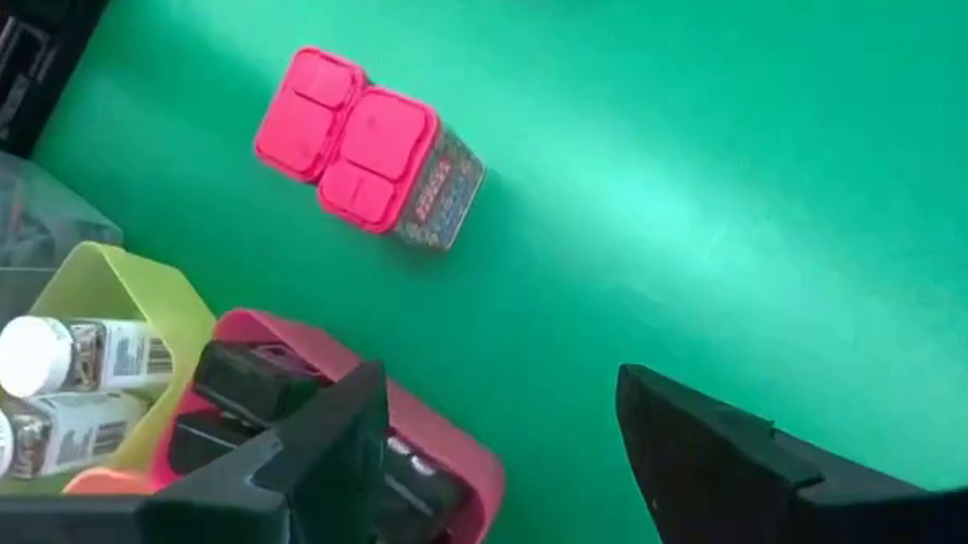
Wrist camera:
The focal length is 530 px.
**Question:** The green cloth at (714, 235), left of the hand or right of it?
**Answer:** Compared with the jaws, the green cloth at (714, 235) is off to the right.

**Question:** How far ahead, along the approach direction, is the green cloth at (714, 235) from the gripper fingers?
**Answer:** The along-axis distance from the fingertips to the green cloth at (714, 235) works out to 172 millimeters.

